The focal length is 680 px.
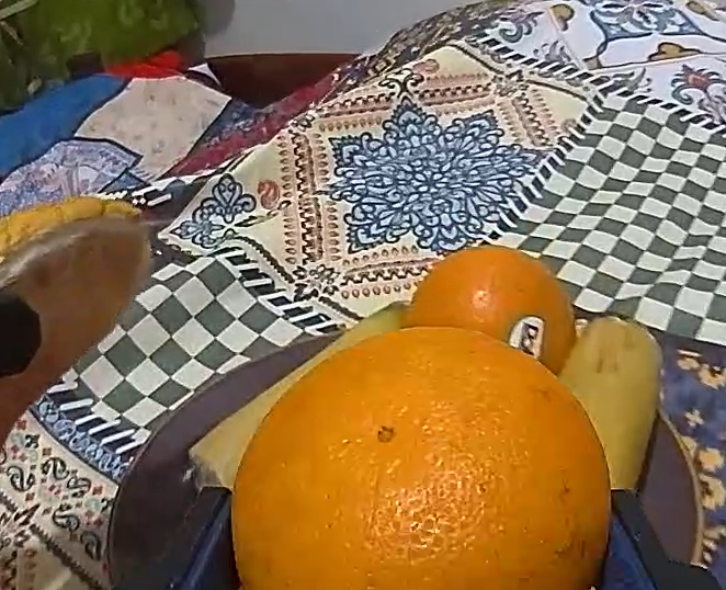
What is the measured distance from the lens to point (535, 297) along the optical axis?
225 mm

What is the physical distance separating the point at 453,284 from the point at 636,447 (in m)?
0.08

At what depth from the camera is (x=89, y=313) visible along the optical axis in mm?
167

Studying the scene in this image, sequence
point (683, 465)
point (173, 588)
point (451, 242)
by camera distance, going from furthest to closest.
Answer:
point (451, 242) > point (683, 465) > point (173, 588)

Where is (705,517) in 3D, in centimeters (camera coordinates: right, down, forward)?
(11.3, 7.3, 19.6)

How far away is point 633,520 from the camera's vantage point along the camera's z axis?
0.10m

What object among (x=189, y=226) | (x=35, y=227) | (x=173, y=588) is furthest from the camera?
(x=189, y=226)

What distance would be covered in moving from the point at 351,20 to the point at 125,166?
2.764ft

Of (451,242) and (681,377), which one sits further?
(451,242)

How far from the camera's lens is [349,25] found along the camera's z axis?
152.3cm

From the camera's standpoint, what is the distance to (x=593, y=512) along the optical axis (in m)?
0.10

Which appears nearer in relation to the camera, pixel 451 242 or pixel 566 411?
pixel 566 411

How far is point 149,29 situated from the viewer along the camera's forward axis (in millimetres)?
1523

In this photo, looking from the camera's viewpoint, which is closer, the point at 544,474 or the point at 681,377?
the point at 544,474

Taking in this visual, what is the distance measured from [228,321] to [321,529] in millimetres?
237

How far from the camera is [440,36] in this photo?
0.53 metres

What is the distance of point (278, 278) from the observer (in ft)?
1.11

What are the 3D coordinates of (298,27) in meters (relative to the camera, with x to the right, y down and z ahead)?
(-0.165, -0.660, 1.588)

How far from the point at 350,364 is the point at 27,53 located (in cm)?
161.0

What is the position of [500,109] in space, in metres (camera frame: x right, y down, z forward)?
(0.088, -0.122, 0.425)

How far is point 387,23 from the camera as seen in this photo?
1474 mm

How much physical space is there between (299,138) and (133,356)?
17.9 centimetres

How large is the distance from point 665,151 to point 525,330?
0.23 m
